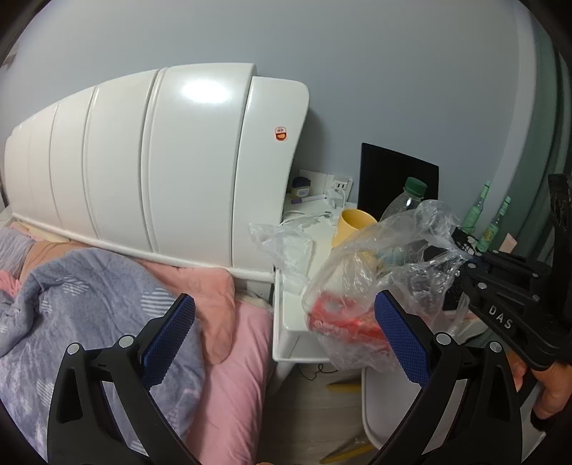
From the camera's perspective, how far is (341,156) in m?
0.603

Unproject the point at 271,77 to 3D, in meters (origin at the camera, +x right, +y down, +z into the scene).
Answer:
(-0.033, -0.408, 0.474)

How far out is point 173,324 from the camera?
84mm

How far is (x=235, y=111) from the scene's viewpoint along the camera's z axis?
426 mm

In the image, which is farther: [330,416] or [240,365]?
[330,416]

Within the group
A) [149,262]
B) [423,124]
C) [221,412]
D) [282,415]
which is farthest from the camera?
[282,415]

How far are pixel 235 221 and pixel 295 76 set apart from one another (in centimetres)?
41.5

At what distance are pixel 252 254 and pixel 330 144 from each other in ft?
1.249

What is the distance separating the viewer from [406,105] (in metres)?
0.492

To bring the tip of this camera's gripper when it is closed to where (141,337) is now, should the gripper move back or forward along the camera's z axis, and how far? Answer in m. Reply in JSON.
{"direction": "back", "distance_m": 0.063}

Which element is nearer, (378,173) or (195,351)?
(195,351)

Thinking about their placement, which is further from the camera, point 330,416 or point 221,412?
point 330,416

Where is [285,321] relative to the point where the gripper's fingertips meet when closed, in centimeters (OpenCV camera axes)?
(0.3, 10.1, 18.6)

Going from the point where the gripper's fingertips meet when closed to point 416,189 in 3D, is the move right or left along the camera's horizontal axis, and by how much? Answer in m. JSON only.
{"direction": "right", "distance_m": 0.182}

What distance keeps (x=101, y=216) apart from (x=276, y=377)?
2.538 feet

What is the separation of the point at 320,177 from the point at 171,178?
0.418 meters

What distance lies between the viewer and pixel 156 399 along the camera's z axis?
32.0 centimetres

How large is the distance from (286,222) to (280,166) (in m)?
0.136

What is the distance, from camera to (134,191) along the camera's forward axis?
0.493m

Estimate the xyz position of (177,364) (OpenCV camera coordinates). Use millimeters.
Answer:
(-259, 321, 417)

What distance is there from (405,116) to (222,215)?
59.4 centimetres

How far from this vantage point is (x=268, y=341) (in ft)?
1.781

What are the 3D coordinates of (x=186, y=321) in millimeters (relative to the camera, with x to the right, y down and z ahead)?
(-50, 45, 98)

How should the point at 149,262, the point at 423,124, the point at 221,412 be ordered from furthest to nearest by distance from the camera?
the point at 149,262 → the point at 423,124 → the point at 221,412

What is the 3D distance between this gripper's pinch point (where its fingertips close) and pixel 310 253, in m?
0.325

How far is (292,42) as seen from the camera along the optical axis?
0.413m

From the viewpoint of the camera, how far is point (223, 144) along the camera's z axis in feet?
1.479
